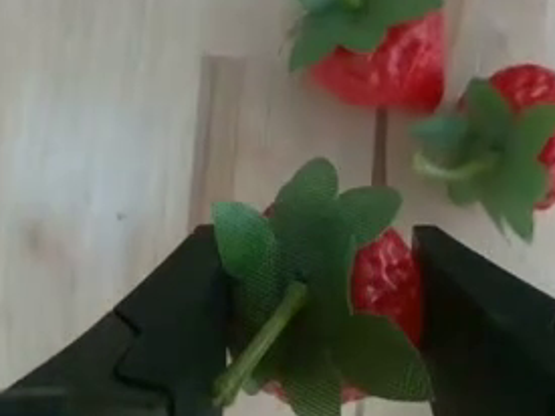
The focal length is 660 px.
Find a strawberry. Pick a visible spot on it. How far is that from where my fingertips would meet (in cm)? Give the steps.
Where the fingertips would meet: at (334, 257), depth ≈ 10.9 cm
Strawberry: at (370, 27), depth ≈ 13.4 cm
Forward = object depth − fingertip depth = 13.4 − 10.9 = 2.5 cm
Right of the fingertips ≈ 1.0 cm
Down from the fingertips ≈ -4.2 cm
Distance = √(forward² + right² + down²) = √(2.5² + 1.0² + (-4.2)²) = 5.0 cm
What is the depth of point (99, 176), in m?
0.15
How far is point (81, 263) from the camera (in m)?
0.15
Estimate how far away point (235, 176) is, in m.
0.16
